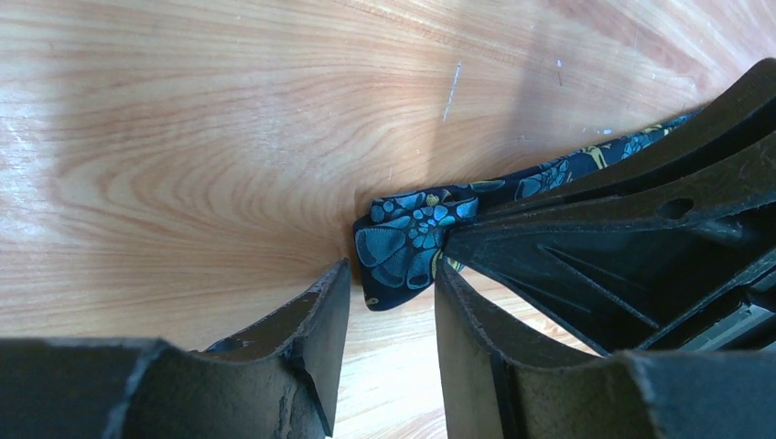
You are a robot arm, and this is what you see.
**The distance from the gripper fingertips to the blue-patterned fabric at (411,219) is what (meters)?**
0.020 m

